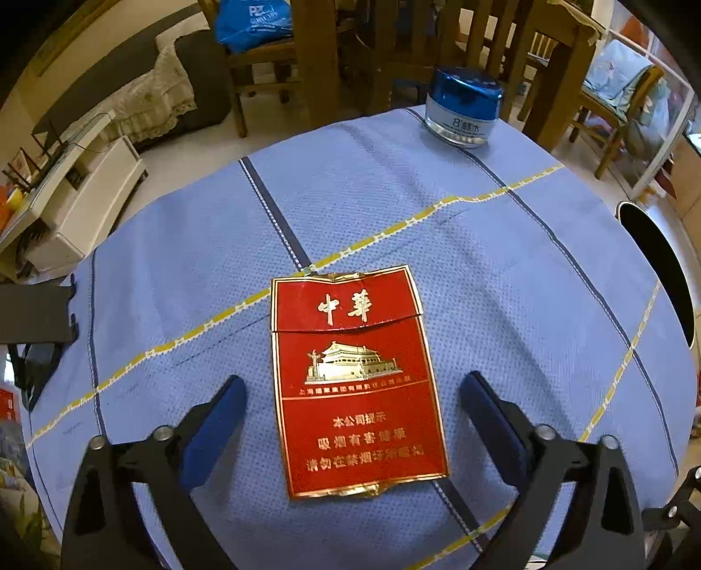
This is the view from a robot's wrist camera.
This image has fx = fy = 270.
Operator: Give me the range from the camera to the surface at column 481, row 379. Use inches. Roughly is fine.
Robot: 4 in.
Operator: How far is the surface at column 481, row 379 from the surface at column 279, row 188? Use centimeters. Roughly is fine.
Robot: 16 cm.
